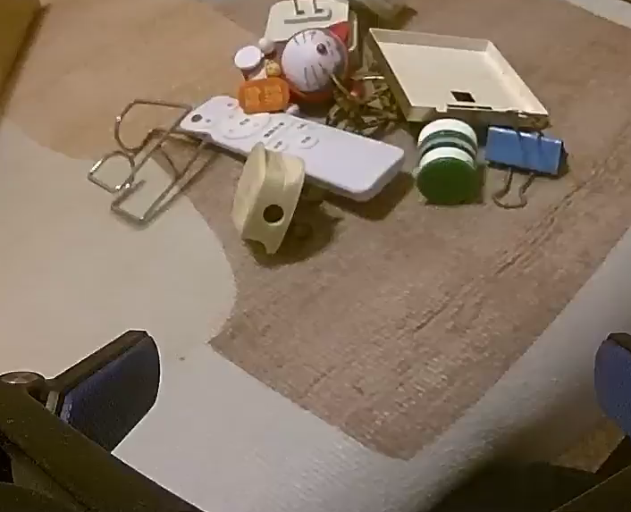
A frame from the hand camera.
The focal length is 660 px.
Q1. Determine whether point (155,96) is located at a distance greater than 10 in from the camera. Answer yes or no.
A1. Yes

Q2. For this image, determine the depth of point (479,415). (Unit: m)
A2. Around 0.255 m

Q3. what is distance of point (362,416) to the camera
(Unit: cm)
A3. Around 26.0 cm

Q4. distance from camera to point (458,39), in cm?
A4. Around 40.7 cm

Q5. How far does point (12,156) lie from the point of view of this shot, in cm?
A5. Around 41.5 cm

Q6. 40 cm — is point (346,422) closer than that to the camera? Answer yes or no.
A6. Yes

